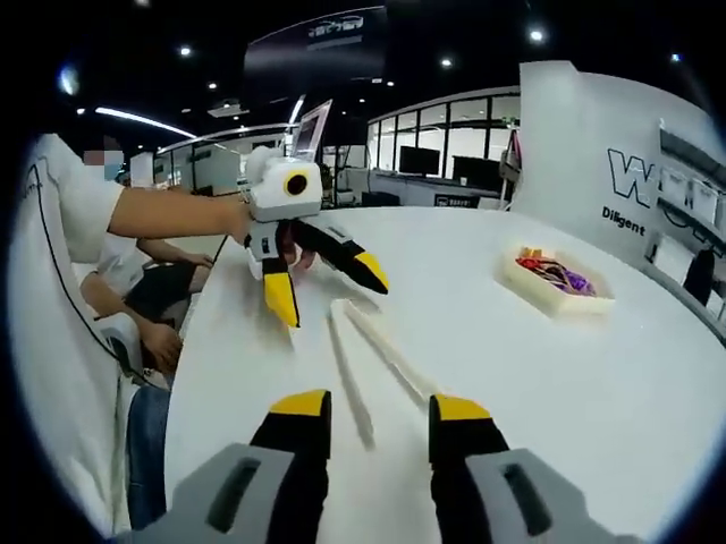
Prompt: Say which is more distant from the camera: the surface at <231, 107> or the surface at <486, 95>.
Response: The surface at <231, 107>

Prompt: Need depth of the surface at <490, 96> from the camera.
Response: Roughly 2.49m

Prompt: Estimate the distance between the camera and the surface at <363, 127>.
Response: Roughly 2.29m

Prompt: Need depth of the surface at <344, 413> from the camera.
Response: Roughly 0.13m

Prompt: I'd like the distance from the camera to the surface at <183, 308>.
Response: Roughly 0.70m

